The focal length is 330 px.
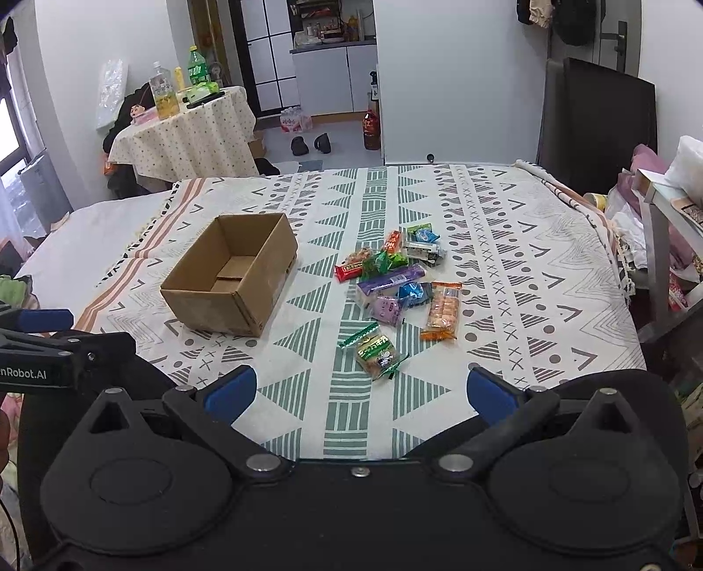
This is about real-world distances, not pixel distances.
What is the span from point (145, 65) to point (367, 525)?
91.06 inches

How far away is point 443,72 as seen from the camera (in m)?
1.402

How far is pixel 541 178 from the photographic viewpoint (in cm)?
75.8

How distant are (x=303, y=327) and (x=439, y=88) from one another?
62.10 inches

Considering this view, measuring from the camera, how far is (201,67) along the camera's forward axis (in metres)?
0.980

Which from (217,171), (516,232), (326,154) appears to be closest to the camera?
(516,232)

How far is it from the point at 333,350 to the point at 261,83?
3562mm

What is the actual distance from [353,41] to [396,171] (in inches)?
100.63

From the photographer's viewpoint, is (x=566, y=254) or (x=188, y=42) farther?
(x=188, y=42)

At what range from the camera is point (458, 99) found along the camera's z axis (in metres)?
1.499

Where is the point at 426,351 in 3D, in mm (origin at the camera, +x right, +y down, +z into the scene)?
(91, 85, 438)

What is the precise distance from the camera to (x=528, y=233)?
1.976 ft

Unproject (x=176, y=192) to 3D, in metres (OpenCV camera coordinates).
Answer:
(-0.596, -0.315, 0.912)

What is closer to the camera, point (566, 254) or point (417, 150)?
point (566, 254)

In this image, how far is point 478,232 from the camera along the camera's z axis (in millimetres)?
628

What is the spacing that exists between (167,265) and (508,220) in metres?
0.771

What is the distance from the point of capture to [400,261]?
0.539 m

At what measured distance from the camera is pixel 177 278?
1.576 ft

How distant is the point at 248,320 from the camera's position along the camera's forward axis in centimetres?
44.8

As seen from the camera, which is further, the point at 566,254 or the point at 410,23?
the point at 410,23

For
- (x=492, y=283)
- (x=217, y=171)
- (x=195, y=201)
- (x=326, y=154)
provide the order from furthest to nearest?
(x=326, y=154) → (x=217, y=171) → (x=195, y=201) → (x=492, y=283)

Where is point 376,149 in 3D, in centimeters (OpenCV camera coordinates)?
(11.4, -97.1, 214.4)

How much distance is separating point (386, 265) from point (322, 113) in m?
2.747
